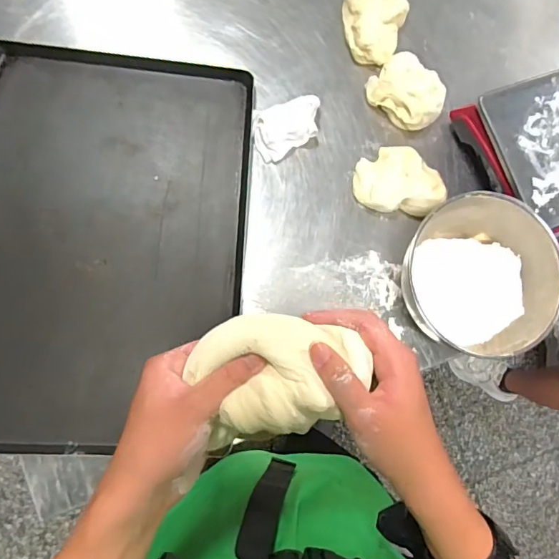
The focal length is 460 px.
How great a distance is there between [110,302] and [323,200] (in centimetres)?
35.7

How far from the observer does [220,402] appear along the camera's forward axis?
1.040ft

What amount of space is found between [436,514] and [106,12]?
0.832 meters

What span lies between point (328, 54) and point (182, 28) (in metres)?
0.235

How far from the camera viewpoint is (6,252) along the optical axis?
68.6 cm

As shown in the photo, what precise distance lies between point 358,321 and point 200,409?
0.128 meters

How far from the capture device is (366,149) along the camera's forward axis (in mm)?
760

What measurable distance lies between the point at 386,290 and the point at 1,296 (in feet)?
1.823

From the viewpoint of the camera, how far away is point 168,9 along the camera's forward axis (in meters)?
0.775

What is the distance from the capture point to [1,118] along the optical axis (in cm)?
72.8

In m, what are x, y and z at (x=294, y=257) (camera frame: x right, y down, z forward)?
(0.027, -0.030, 0.718)

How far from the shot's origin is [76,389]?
0.659 meters

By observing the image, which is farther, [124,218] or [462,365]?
[462,365]

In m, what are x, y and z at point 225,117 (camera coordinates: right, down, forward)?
(-0.081, -0.249, 0.753)

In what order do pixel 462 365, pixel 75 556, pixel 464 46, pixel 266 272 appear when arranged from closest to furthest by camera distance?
pixel 75 556, pixel 266 272, pixel 464 46, pixel 462 365

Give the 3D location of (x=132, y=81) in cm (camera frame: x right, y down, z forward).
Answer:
(-22.5, -30.3, 76.3)

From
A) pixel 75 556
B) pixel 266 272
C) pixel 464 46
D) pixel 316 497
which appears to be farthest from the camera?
pixel 464 46

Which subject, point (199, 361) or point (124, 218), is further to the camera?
point (124, 218)

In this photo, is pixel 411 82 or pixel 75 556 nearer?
pixel 75 556

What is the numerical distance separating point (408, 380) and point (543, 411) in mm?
1383

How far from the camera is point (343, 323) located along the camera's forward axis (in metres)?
0.338

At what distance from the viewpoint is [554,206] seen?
2.099 ft

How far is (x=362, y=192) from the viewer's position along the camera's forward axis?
0.722 metres
